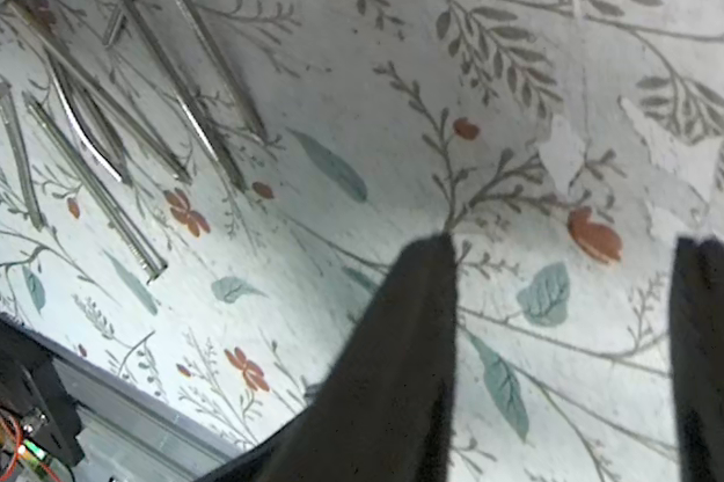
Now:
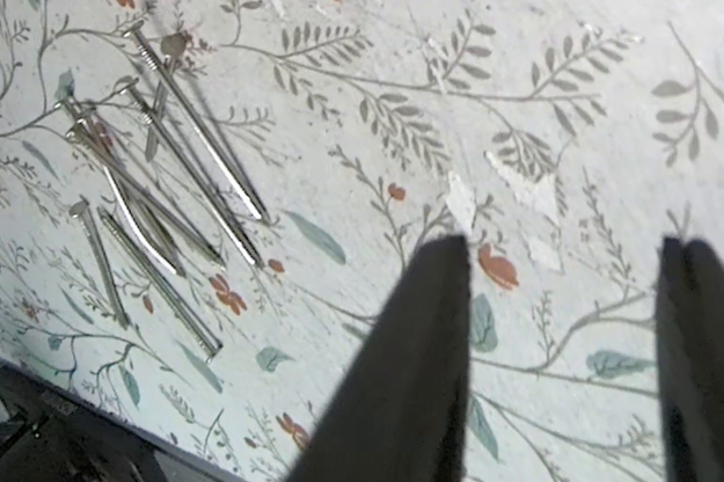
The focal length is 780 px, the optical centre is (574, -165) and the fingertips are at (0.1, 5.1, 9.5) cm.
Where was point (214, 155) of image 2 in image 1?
[202, 52]
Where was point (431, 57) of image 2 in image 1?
out of view
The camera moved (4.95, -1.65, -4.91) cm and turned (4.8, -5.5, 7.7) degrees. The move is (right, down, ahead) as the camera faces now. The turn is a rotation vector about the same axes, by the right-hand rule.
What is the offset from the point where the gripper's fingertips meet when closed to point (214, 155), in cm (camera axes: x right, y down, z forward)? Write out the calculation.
Match in image 1: (202, 52)
Lens distortion: small
Corrected for the turn = (202, 52) rotated by (-4.8, 5.5, -7.7) degrees = (317, 157)
Shift in x = 317 - 214 = 103 px
Pixels from centre = 317 - 574 = -257 px
Depth = (focal length * move right - pixels from centre * move ahead) / shift = (780 * 4.95 - (-257) * (-4.91)) / 103 = (3861 - 1261.87) / 103 = 2599.13 / 103 = 25.2 cm
Right of the camera ≈ -11.6 cm
Down from the camera ≈ 9.6 cm
Offset = (right, down, depth) - fingertips = (-11.6, 9.6, 25.2) - (0.1, 5.1, 9.5) = (-11.7, 4.5, 15.7) cm
Would closing now pinch that exact spot? no
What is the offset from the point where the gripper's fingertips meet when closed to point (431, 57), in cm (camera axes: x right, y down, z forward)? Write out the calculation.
Match in image 1: out of view, so can't triangulate
Estimated depth ≈ 18.1 cm
Right of the camera ≈ -3.3 cm
Down from the camera ≈ 4.8 cm
Offset = (right, down, depth) - fingertips = (-3.3, 4.8, 18.1) - (0.1, 5.1, 9.5) = (-3.4, -0.3, 8.6) cm
Would closing now pinch that exact spot? no
